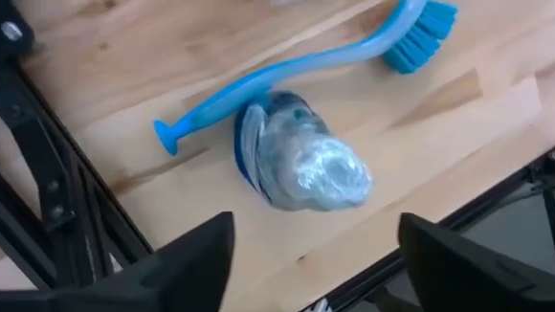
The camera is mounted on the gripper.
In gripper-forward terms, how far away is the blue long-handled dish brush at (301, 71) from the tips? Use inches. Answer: 6.6 inches.
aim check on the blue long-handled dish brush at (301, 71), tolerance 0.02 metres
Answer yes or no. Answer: no
